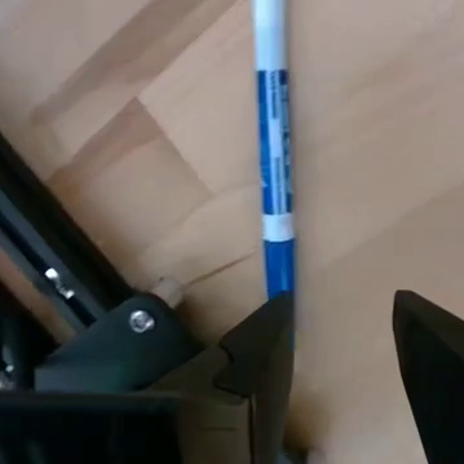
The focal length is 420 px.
Do we move right or left to line up with the blue marker at (x=268, y=32)?
Left, no doubt.
how far is the blue marker at (x=268, y=32) off the gripper line vertically in the hand cam
Jog 0.072 metres up.
Determine the axial distance between the fingertips and the blue marker at (x=268, y=32).
That'd be 0.057 metres.
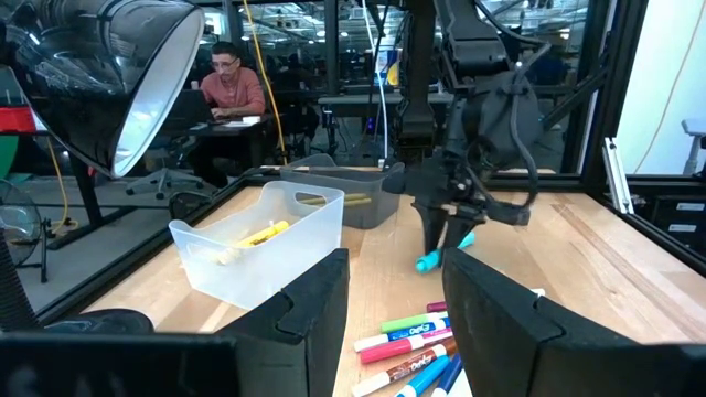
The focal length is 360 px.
Do we move right or left to line up with the green marker at (x=405, y=323)?
Right, no doubt.
how far is the green marker at (x=405, y=323) off the gripper line vertically in the hand cam
Jog 0.177 metres down.
Determine the axial distance between the fingertips and the teal marker at (x=427, y=263).
That'd be 0.306 metres.
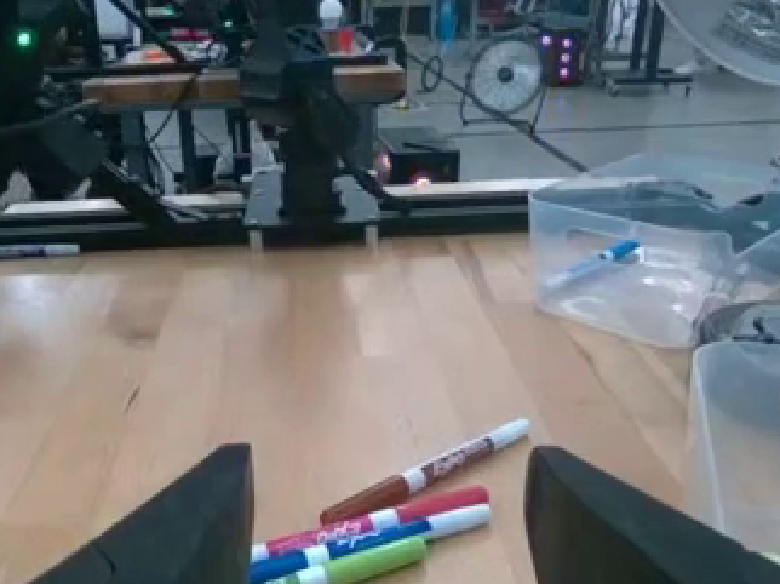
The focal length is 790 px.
Do we move right or left to line up with the white cap at (x=451, y=522)?
Right, no doubt.
how far is the white cap at (x=451, y=522) off the gripper line vertically in the hand cam
Jog 0.134 metres down.
Determine the axial distance between the fingertips and the white cap at (x=451, y=522).
That'd be 0.212 metres.
